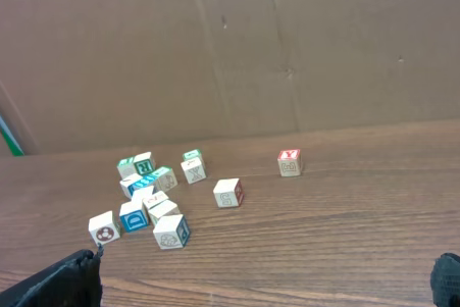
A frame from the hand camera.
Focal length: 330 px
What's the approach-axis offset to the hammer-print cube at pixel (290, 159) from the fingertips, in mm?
About 371 millimeters.
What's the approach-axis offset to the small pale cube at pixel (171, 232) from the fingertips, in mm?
About 244 millimeters.
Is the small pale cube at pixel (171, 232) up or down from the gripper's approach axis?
In the end effector's frame, the vertical direction toward the small pale cube at pixel (171, 232) is down.
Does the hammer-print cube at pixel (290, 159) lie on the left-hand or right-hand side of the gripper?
Right, judging by the image.
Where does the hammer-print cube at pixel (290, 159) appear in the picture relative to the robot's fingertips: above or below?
The hammer-print cube at pixel (290, 159) appears above the robot's fingertips in the picture.
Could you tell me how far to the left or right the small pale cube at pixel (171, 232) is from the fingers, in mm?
About 124 millimeters left, I think.
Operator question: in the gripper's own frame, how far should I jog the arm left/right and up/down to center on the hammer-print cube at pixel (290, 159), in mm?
It's 21 millimeters right and 150 millimeters down in the gripper's frame.
